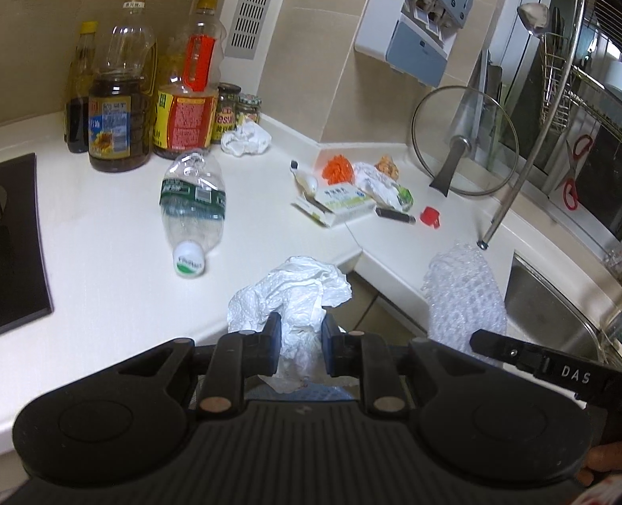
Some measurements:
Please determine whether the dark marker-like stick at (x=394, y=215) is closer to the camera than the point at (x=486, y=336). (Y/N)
N.

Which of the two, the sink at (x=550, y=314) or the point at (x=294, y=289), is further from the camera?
The sink at (x=550, y=314).

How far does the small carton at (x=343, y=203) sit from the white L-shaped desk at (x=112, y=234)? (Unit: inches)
Roughly 13.3 in.

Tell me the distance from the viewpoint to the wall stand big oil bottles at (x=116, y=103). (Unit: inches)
Roughly 12.6 in.

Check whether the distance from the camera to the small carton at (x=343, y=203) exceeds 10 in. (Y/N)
Y.

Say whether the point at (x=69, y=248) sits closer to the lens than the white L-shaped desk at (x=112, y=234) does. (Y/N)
Y.

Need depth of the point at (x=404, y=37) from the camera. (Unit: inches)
Roughly 16.0 in.

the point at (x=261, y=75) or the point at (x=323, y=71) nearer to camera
The point at (x=323, y=71).

